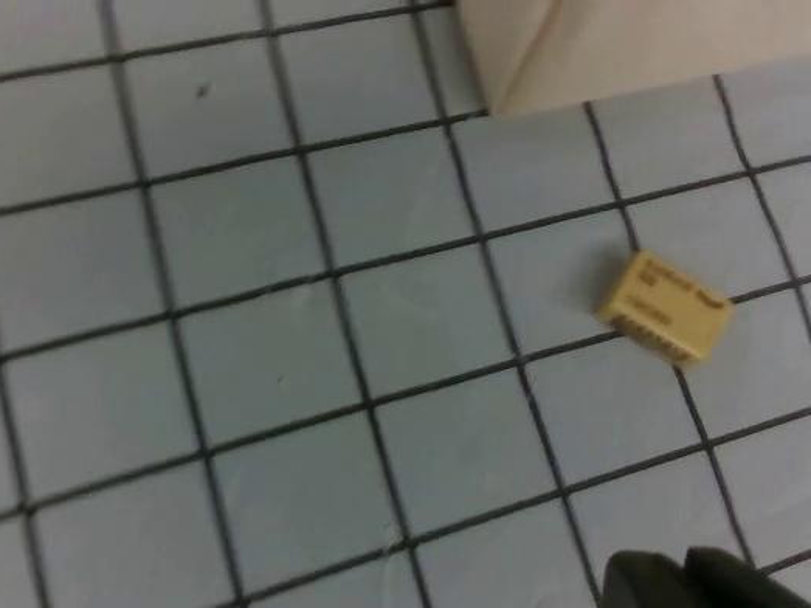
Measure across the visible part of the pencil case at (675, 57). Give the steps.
Real span ≈ 12.1 cm
Edges: (473, 57), (794, 57)
Span in pixels = 794 - 473 = 321 px
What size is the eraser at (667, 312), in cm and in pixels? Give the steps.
Real span ≈ 3.8 cm
Edges: (616, 280), (715, 342)
Span in pixels = √((715 - 616)² + (342 - 280)²) = 117 px
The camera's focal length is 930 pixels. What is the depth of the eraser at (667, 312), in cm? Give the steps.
Distance = focal length × real span / span in pixels = 930 × 3.8 / 117 = 30.2 cm
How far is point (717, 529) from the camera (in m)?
0.305
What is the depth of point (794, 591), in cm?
30.6
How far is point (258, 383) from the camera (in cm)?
29.1
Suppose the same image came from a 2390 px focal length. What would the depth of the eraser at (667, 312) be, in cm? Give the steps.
Distance = focal length × real span / span in pixels = 2390 × 3.8 / 117 = 77.6 cm
